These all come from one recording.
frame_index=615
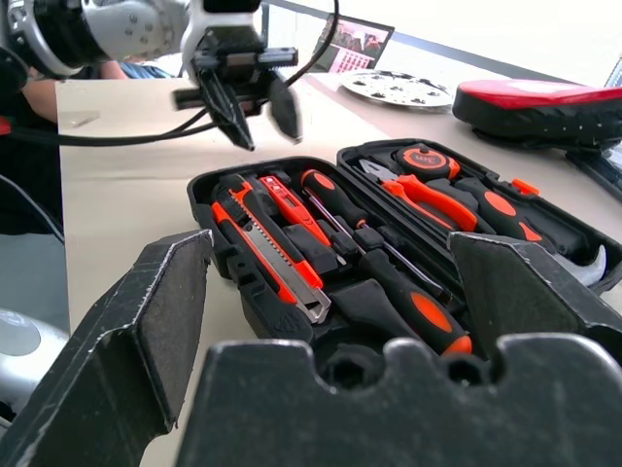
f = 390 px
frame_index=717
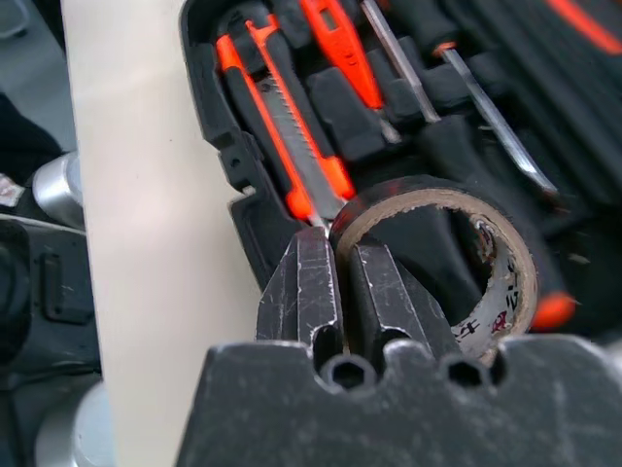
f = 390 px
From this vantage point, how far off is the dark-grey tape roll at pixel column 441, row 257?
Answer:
13.9 cm.
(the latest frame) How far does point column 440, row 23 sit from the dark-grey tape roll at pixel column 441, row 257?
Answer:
11.2 cm.
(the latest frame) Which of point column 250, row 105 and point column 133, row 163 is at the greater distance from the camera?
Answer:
Point column 133, row 163.
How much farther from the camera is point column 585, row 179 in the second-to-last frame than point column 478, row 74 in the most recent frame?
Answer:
30.0 cm.
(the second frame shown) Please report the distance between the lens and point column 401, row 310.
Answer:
6.4 cm.
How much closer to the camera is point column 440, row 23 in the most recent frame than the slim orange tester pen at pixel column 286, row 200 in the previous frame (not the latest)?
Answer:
13.9 cm.
